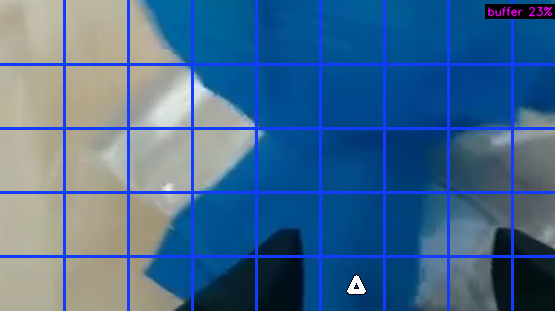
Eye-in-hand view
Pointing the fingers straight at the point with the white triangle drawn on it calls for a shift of 0.4 inches left and 1.1 inches down.
